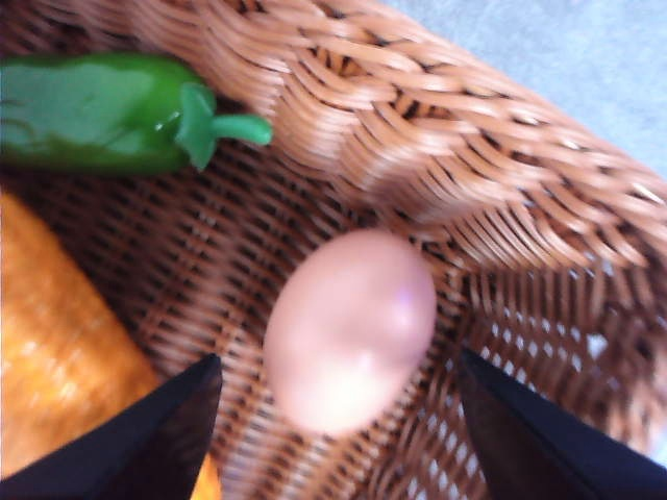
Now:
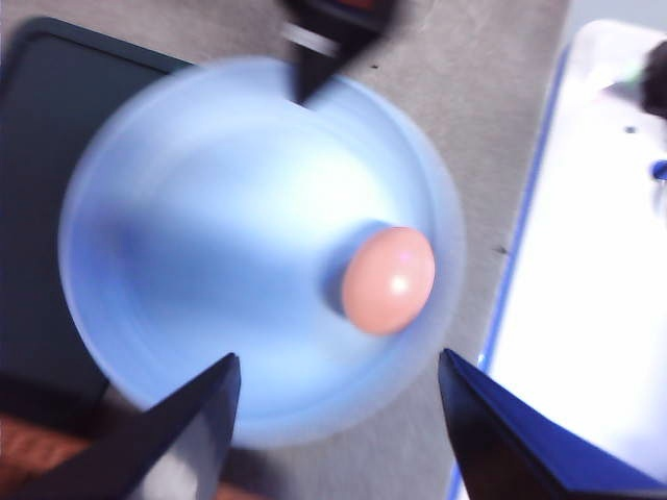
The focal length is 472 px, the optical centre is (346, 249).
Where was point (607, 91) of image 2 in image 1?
out of view
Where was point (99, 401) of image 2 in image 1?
out of view
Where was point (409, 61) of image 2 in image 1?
out of view
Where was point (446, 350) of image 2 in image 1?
on the gripper
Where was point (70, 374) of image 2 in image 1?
out of view
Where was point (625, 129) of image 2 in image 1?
out of view
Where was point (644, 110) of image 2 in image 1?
out of view
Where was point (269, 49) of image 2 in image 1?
out of view
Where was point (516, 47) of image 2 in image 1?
out of view
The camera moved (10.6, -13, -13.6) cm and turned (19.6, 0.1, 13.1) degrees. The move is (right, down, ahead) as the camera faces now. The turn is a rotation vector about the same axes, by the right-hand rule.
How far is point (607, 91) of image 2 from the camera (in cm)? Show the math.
Same point in image 1: out of view, so can't triangulate
Estimated depth ≈ 34.7 cm
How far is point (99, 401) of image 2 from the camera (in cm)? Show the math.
Same point in image 1: out of view, so can't triangulate
Estimated depth ≈ 30.4 cm
